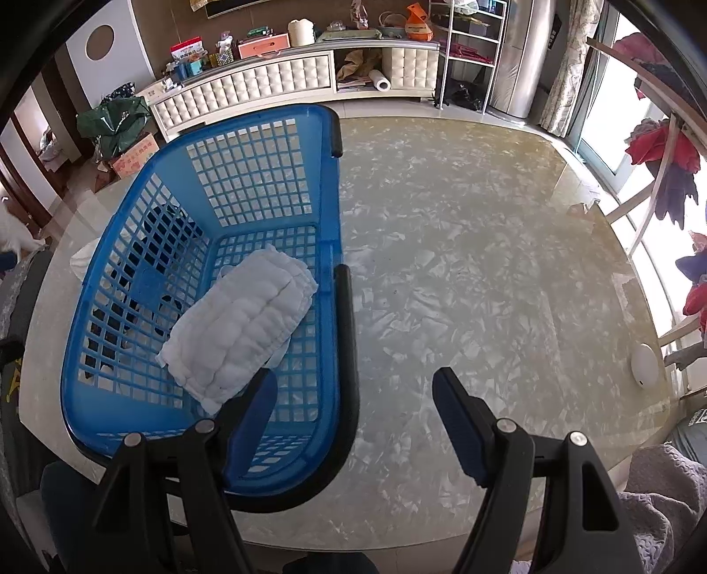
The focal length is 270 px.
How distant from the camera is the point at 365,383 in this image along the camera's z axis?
20.8 cm

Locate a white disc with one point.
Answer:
(643, 364)

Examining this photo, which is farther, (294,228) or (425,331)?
(294,228)

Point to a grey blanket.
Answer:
[653, 494]

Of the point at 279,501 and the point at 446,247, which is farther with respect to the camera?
the point at 446,247

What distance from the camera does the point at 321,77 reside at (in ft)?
3.481

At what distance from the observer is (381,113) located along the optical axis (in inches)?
45.80

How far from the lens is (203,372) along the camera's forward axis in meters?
0.168

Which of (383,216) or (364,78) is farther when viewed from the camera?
(364,78)

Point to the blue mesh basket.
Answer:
(332,247)

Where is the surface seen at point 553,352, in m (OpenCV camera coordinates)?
(0.193, 0.050, 0.209)

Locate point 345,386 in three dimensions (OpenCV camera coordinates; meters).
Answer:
(-0.003, 0.028, 0.086)

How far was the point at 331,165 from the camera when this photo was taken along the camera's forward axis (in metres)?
0.134

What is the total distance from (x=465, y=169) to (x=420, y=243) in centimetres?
16.4

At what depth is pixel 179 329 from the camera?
174 millimetres

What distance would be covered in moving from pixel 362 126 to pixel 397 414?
41.6cm

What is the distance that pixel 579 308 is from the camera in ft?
0.746

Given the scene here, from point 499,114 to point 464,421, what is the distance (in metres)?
1.830

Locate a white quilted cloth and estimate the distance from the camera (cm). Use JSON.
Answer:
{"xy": [243, 326], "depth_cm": 18.3}

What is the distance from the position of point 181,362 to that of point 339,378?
0.483ft

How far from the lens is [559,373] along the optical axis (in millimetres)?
199
